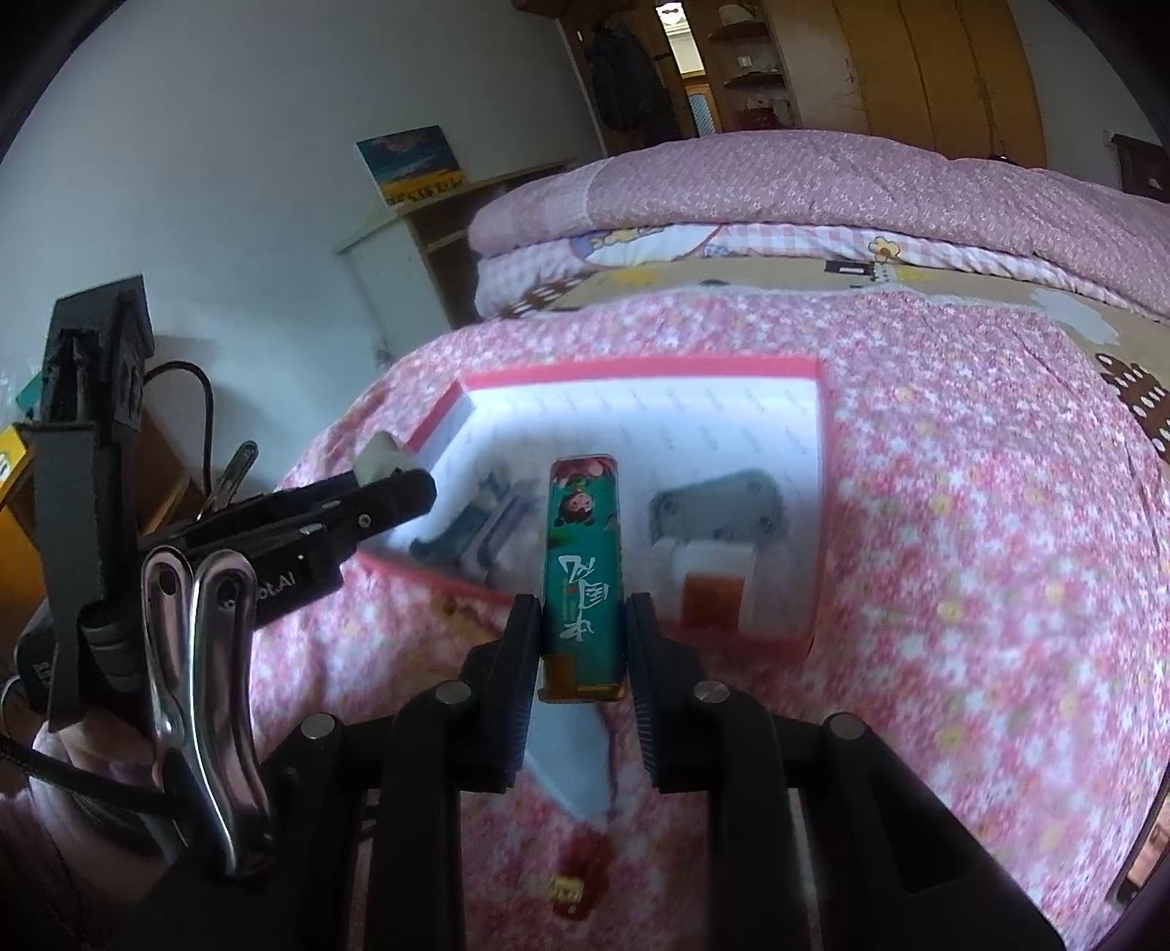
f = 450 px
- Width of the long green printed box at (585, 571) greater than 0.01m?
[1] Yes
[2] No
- [1]
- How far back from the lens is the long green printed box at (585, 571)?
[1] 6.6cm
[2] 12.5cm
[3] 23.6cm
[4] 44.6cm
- [2]
